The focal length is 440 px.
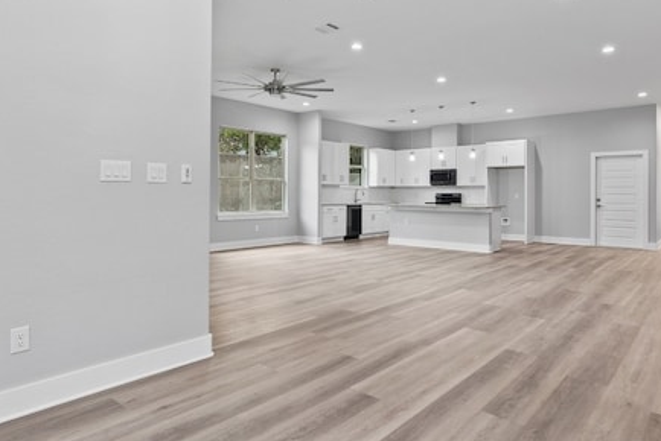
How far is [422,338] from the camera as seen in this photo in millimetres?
3315

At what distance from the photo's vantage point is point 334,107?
9133 millimetres

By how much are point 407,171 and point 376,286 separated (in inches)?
269

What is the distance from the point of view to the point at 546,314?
154 inches

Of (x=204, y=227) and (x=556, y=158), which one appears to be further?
(x=556, y=158)

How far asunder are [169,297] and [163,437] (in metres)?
0.95

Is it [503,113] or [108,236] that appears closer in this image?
[108,236]

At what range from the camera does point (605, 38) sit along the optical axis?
482 centimetres

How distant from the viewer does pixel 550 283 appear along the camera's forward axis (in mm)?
5176

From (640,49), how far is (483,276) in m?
3.39

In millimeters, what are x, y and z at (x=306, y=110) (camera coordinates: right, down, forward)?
(-491, -2416, 9491)

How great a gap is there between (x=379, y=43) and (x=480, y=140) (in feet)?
20.7

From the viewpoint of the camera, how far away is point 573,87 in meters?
7.04

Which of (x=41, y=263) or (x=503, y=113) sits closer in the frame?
(x=41, y=263)

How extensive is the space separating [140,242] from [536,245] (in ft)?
27.3

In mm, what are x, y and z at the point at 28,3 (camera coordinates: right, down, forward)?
(-1482, -1073, 2187)

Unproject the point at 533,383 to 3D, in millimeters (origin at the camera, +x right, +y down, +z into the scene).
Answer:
(1164, 927, 2521)

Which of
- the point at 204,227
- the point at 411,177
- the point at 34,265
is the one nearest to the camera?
the point at 34,265

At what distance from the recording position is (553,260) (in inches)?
273

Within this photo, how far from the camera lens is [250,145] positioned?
355 inches

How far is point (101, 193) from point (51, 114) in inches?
18.5

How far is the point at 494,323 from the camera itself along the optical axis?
3659 millimetres

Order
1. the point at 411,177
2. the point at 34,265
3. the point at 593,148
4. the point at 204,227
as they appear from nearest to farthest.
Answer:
the point at 34,265
the point at 204,227
the point at 593,148
the point at 411,177
